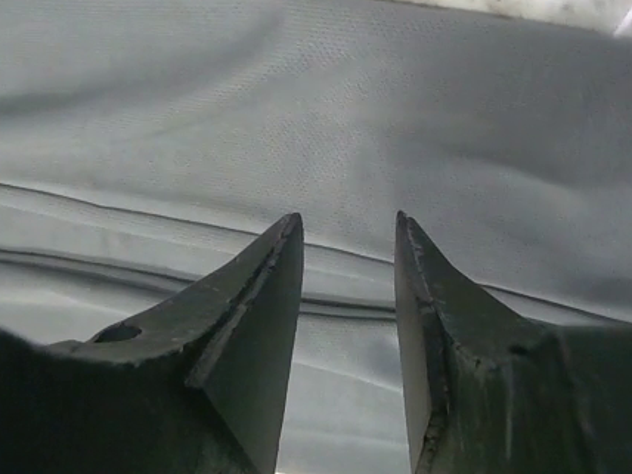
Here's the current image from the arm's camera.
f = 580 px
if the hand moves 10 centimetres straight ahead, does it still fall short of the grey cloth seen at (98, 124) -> no
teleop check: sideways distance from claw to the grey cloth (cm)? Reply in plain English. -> Approximately 8.6 centimetres left.
